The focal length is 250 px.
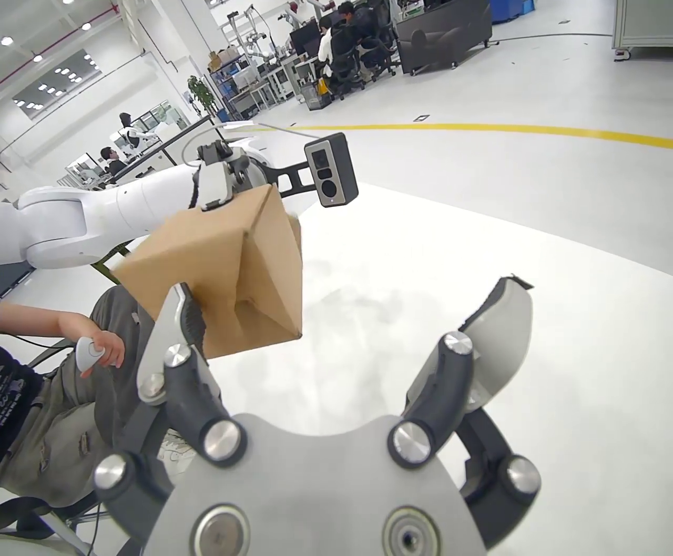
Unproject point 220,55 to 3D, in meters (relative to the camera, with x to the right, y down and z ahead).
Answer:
(-1.513, -3.130, 3.471)

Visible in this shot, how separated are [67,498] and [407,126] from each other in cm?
272.6

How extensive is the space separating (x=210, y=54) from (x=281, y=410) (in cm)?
479.3

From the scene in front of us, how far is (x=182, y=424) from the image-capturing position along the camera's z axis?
0.204 feet

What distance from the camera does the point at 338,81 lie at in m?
2.927

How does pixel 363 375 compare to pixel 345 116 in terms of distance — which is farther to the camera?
pixel 345 116

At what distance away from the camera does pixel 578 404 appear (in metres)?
0.227

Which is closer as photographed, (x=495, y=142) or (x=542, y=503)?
(x=542, y=503)

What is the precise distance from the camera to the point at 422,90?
241.5cm

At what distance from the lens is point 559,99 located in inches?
60.31

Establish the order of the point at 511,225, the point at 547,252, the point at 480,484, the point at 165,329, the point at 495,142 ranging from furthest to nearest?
the point at 495,142 → the point at 511,225 → the point at 547,252 → the point at 165,329 → the point at 480,484

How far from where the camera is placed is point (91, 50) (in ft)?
12.374

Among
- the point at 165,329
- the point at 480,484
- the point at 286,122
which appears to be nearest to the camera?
the point at 480,484

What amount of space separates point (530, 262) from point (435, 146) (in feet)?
5.690

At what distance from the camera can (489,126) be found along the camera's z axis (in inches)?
64.37

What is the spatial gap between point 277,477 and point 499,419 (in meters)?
0.302

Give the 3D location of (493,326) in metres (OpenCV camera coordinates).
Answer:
(0.053, 0.018, 0.076)

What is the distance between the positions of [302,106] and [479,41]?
7.825 ft

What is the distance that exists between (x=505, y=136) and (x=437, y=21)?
1.563 m

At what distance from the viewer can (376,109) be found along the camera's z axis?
2.544 meters

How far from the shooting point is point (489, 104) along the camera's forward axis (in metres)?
1.810

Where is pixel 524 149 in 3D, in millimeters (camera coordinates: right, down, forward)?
(1176, -707, 1373)

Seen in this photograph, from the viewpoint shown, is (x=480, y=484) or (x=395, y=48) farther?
(x=395, y=48)
